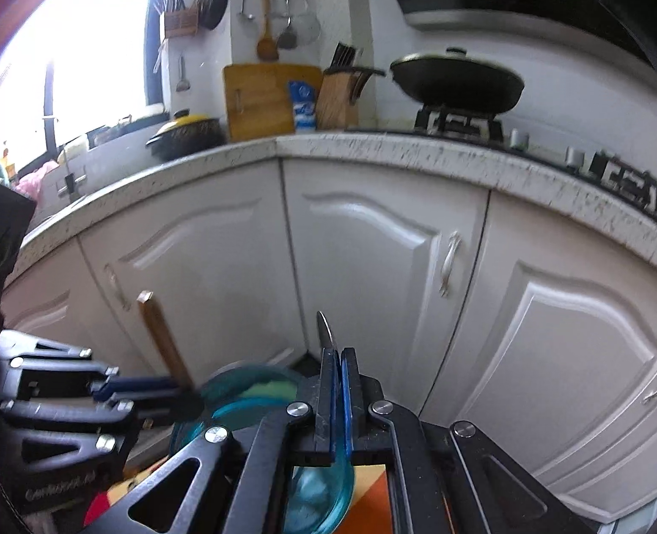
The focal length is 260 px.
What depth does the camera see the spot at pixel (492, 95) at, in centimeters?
It's 36.7 cm away.
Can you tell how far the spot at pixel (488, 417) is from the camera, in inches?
Looks like 15.8 in.
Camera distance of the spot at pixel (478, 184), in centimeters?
28.5 cm, roughly.
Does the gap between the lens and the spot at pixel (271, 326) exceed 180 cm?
no
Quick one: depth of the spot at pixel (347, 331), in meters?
About 0.661 m.
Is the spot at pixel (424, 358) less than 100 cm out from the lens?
yes
